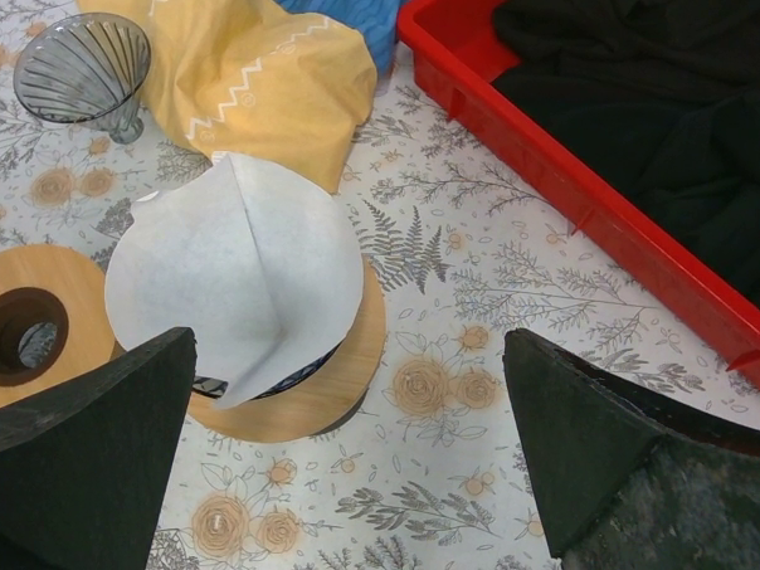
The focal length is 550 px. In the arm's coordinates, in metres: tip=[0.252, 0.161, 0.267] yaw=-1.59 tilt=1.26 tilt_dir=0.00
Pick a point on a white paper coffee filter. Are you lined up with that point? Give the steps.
White paper coffee filter: at (237, 266)
Going straight down, the gripper lands at: (377, 438)
Offset right in the image ~ -0.060 m
Offset up in the image ~ 0.063 m
Image right, in the arm's axes = (cos(yaw), sin(yaw)) = (cos(-1.59), sin(-1.59)) = (-0.019, -1.000)
Image up, in the arm's axes = (-sin(yaw), cos(yaw)) = (1.000, -0.019)
Move = offset right * image right + offset up * image up = -0.060 * (-0.019, -1.000) + 0.063 * (1.000, -0.019) = (0.064, 0.059) m
Target = tip + move = (0.252, 0.161) + (0.064, 0.059) = (0.316, 0.220) m
Distance to move = sqrt(0.064**2 + 0.059**2) = 0.087 m
Lined up (within 0.02 m)? 0.087 >= 0.02, so no
